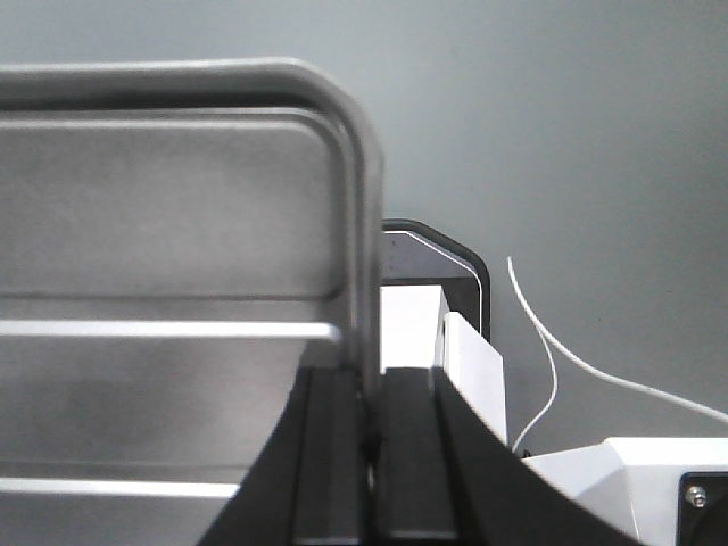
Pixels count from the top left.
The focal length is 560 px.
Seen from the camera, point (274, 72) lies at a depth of 114 mm.
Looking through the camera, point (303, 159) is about 123 mm away.
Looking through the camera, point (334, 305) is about 135 mm away.
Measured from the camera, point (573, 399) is 1074 mm away.
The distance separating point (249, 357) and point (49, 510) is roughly 77 mm.
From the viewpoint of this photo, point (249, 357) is 140 mm away.
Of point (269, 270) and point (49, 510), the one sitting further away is point (49, 510).
